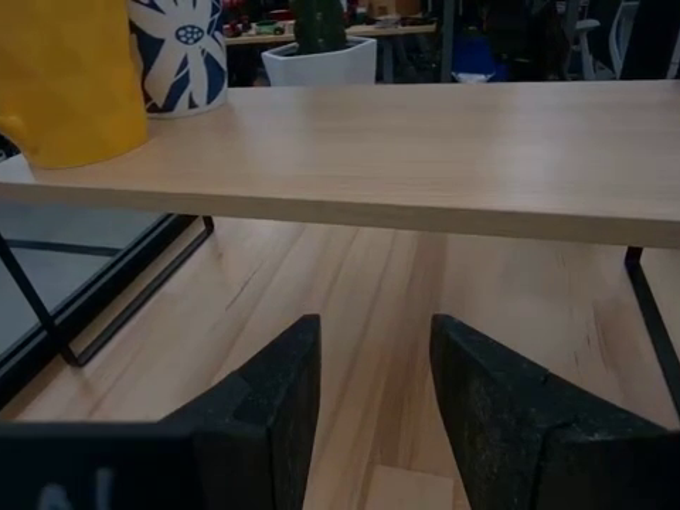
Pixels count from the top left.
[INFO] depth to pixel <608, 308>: 32.5 centimetres
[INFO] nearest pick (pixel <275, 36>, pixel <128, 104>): pixel <128, 104>
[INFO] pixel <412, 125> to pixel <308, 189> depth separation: 5.5 centimetres
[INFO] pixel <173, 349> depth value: 32.8 centimetres
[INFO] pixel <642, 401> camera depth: 25.9 centimetres
